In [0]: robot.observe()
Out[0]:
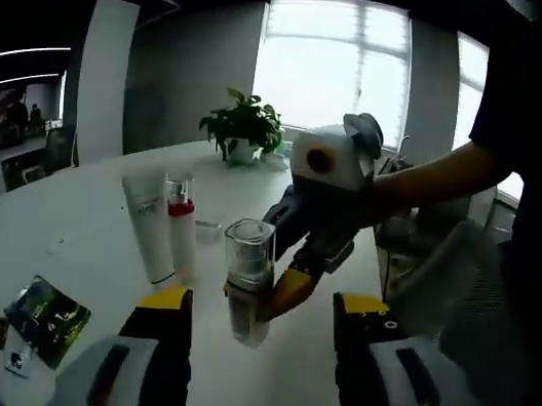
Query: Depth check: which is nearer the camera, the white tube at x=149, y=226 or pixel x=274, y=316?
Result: pixel x=274, y=316
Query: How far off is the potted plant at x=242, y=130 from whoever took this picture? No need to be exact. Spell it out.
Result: ninety-three centimetres
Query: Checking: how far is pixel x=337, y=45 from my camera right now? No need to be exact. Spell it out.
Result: one hundred eighty-six centimetres
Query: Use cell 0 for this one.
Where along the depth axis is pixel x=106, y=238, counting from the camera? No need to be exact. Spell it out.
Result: thirty-four centimetres
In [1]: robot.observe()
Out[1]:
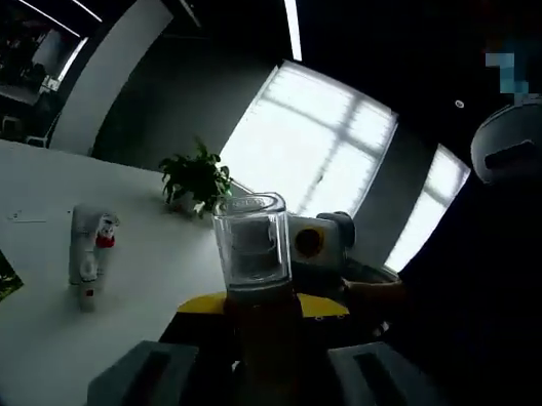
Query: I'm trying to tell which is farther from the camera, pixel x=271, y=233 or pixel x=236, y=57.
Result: pixel x=236, y=57
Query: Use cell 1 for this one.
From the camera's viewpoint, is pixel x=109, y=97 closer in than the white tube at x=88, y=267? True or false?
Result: false
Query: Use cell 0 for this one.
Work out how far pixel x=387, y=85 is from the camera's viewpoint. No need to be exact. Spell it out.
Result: one hundred eighty-four centimetres
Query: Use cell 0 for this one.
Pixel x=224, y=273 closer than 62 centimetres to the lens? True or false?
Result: true
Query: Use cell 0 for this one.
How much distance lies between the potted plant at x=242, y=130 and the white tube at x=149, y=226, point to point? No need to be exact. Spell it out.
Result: seventy-nine centimetres
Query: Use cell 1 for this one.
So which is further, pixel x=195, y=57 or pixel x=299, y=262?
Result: pixel x=195, y=57
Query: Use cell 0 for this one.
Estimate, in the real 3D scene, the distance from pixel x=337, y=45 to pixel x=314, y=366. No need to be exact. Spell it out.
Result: two hundred sixty-three centimetres
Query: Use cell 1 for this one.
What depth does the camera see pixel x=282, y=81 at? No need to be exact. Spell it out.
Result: two hundred fifty-four centimetres
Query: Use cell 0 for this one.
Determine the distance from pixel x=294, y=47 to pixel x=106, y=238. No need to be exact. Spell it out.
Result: two hundred fifty-seven centimetres
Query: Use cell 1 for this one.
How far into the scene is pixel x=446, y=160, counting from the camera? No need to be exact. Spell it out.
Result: two hundred eight centimetres
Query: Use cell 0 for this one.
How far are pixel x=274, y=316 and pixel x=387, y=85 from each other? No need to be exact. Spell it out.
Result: two hundred fifty centimetres
